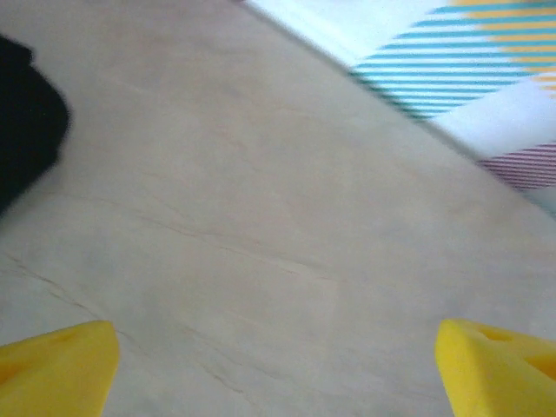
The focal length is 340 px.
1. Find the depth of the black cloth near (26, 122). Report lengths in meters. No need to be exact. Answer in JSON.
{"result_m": 0.12}
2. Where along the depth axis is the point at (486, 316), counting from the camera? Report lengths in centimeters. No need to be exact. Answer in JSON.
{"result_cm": 29}
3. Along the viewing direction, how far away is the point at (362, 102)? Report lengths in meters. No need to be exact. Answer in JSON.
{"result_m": 0.25}
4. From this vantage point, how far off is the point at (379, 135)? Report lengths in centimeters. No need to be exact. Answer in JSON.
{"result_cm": 25}
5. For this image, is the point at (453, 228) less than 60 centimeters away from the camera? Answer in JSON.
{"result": true}
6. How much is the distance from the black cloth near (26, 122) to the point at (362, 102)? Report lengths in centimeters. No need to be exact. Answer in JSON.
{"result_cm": 21}
